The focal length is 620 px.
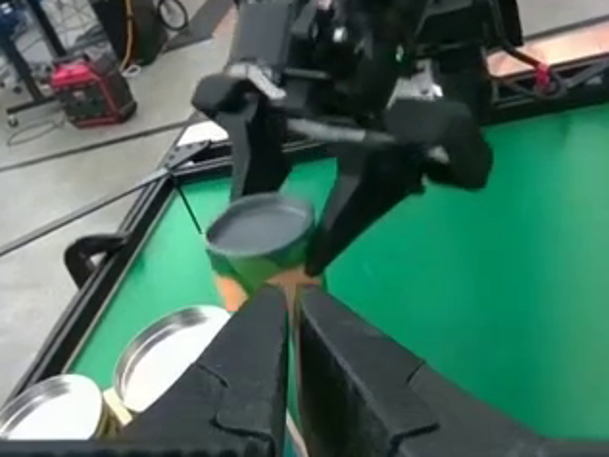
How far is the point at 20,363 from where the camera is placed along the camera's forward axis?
2.067 m

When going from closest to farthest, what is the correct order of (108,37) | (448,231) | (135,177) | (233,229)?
(233,229) → (448,231) → (135,177) → (108,37)

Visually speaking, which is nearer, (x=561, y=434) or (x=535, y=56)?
(x=561, y=434)

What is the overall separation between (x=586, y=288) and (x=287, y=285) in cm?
23.2

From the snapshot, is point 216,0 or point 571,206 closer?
point 571,206

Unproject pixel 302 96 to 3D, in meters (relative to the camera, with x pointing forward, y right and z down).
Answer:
(0.358, -0.002, -0.076)

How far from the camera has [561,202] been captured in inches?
20.77

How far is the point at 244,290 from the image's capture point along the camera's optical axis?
0.337 meters

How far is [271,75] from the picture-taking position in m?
0.353

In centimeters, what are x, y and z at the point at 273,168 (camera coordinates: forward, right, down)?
(40.1, -2.1, -3.9)

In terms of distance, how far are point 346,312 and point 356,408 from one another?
0.025 metres

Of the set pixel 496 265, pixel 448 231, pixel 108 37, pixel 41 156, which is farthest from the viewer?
pixel 108 37

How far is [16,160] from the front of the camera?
368.1cm

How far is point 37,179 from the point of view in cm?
333.8

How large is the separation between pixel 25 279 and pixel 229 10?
291.4cm

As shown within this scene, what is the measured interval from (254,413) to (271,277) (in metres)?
0.268

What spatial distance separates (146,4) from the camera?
14.336 feet

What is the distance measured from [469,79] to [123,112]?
3.268 meters

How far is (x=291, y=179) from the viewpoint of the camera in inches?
27.50

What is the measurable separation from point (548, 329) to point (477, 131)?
6.84 inches

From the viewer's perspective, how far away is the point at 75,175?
10.500 feet

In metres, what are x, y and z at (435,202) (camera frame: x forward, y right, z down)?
(0.580, 0.116, -0.024)

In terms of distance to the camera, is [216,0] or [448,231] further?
[216,0]
